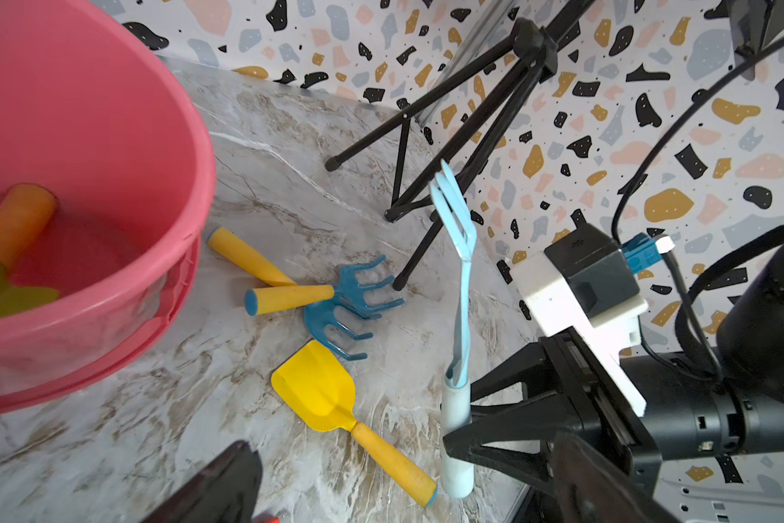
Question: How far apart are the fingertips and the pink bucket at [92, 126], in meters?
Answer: Measured at the fingertips, my distance to the pink bucket is 0.292 metres.

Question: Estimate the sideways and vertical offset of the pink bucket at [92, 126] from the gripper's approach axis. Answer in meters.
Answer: The alignment correction needed for the pink bucket at [92, 126] in the gripper frame is 0.220 metres to the left and 0.083 metres up.

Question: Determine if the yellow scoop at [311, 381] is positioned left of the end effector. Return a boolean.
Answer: true

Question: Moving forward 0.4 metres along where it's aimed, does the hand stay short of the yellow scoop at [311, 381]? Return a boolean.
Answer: false

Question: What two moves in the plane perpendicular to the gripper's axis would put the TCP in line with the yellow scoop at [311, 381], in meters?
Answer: To line the gripper up with the yellow scoop at [311, 381] in its own frame, it should move 0.106 metres to the left and 0.158 metres down.

